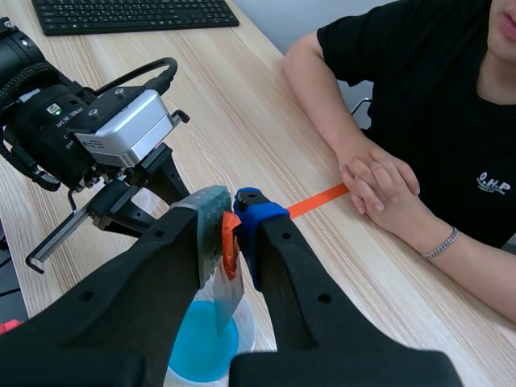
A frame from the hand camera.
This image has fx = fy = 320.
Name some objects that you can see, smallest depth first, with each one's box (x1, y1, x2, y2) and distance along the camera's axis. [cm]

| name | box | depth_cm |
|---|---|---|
| blue bowl | [169, 301, 239, 382] | 33.9 |
| orange tape strip | [287, 184, 349, 219] | 50.5 |

